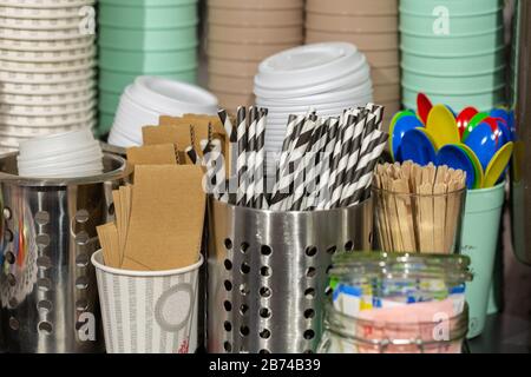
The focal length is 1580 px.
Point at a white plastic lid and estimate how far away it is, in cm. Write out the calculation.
Location: (318, 87)
Edges: (256, 97), (369, 75)
Span in pixels = sqrt((369 - 256)**2 + (97 - 75)**2) = 115 px
Real span ~ 9.5 cm
Depth = focal length * real span / span in pixels = 1580 * 9.5 / 115 = 130.5 cm
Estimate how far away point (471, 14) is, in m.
1.349
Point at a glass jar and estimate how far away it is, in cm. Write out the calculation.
Location: (397, 304)
Edges: (326, 311), (463, 298)
Span in pixels = sqrt((463 - 326)**2 + (311 - 298)**2) = 138 px
Real span ~ 9.4 cm
Depth = focal length * real span / span in pixels = 1580 * 9.4 / 138 = 107.6 cm
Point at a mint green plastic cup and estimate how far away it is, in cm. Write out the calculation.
Location: (480, 250)
Edges: (473, 337), (486, 189)
Span in pixels = sqrt((486 - 473)**2 + (337 - 189)**2) = 149 px
Real span ~ 12.3 cm
Depth = focal length * real span / span in pixels = 1580 * 12.3 / 149 = 130.4 cm
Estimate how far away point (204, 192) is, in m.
1.174
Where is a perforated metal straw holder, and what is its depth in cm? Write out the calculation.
Location: (274, 275)
Edges: (209, 351), (367, 200)
Span in pixels = sqrt((367 - 209)**2 + (351 - 200)**2) = 219 px
Real span ~ 16.0 cm
Depth = focal length * real span / span in pixels = 1580 * 16.0 / 219 = 115.4 cm
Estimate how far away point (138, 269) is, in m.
1.175
